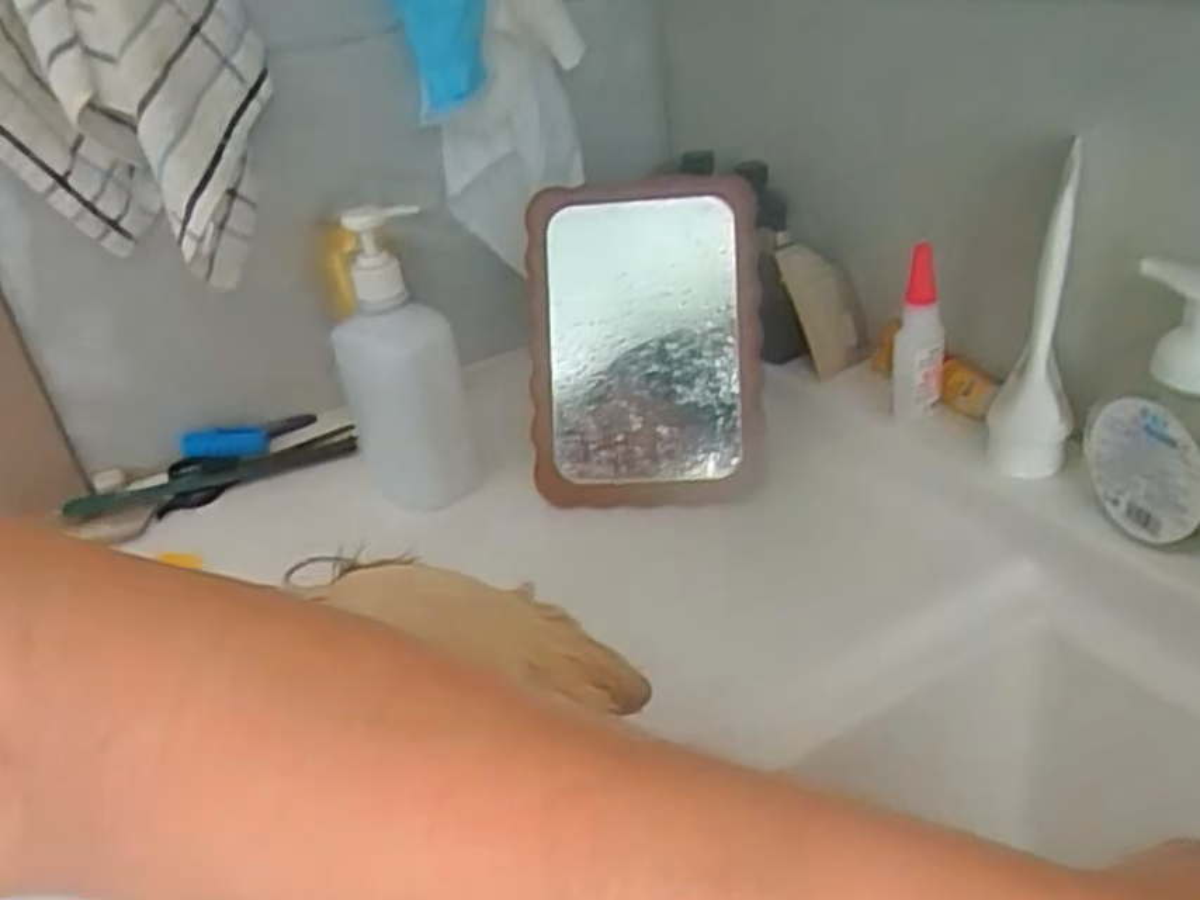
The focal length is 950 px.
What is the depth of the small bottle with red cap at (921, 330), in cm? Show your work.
Opposite edges: (927, 241), (911, 419)
Actual size across the line of sight ≈ 11.3 cm
Size in pixels = √((927 - 911)² + (419 - 241)²) = 179 px
Depth = focal length × actual size / size in pixels = 950 × 11.3 / 179 = 60.0 cm
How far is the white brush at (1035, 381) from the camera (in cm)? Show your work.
Opposite edges: (1076, 135), (1063, 461)
Actual size across the line of sight ≈ 17.8 cm
Size in pixels = √((1076 - 1063)² + (461 - 135)²) = 326 px
Depth = focal length × actual size / size in pixels = 950 × 17.8 / 326 = 51.9 cm
